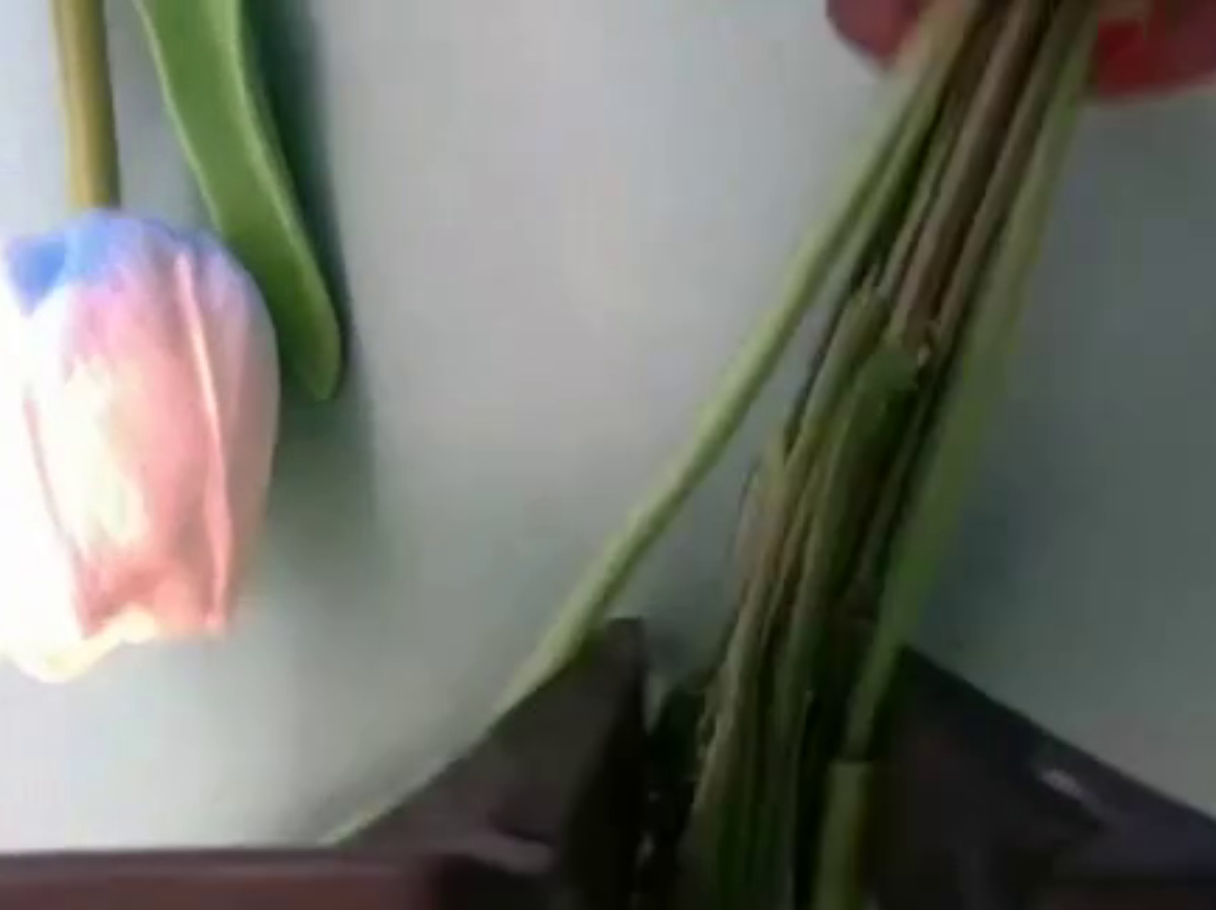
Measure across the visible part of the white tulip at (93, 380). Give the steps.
True span ≈ 4.7 cm
Opposite edges: (51, 676), (117, 215)
Apparent span = sqrt((117 - 51)^2 + (676 - 215)^2) = 466 px
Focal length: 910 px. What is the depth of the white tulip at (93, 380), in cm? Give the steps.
Distance from the camera = focal length * true span / apparent span = 910 * 4.7 / 466 = 9.2 cm
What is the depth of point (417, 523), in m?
0.111
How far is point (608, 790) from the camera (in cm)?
7.2
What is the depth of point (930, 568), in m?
0.098
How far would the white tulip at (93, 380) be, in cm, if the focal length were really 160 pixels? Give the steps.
Distance from the camera = focal length * true span / apparent span = 160 * 4.7 / 466 = 1.6 cm
